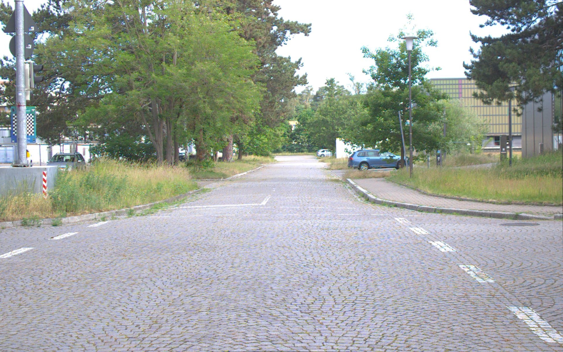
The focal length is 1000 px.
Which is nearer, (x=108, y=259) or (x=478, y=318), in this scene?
(x=478, y=318)

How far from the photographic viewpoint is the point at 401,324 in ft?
27.4

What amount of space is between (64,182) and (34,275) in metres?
11.8

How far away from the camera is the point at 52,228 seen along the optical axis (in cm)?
1927

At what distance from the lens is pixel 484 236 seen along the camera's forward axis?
52.5ft

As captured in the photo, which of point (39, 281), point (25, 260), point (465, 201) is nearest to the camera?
point (39, 281)

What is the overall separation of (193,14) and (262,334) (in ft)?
155

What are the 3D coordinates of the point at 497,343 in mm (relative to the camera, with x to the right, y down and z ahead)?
(1650, 1290, 7614)

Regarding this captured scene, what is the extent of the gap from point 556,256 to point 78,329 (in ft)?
23.8

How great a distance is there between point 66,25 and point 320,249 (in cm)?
4988

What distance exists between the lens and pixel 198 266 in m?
12.3

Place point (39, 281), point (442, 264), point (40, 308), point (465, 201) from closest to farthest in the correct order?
point (40, 308), point (39, 281), point (442, 264), point (465, 201)

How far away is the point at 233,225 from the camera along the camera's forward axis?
18649 mm

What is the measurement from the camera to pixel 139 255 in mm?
13850

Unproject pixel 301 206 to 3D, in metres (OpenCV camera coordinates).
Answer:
(0.55, 0.84, 24.87)

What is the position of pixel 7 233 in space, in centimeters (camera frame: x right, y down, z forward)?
(-491, 109, 1812)

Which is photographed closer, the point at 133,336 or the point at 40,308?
the point at 133,336

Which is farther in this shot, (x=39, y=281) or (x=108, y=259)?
(x=108, y=259)

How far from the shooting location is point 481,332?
7954 mm

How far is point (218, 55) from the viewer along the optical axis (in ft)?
172

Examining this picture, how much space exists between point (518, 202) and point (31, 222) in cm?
1192

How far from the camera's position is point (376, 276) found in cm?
1117

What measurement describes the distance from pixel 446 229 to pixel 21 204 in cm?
887
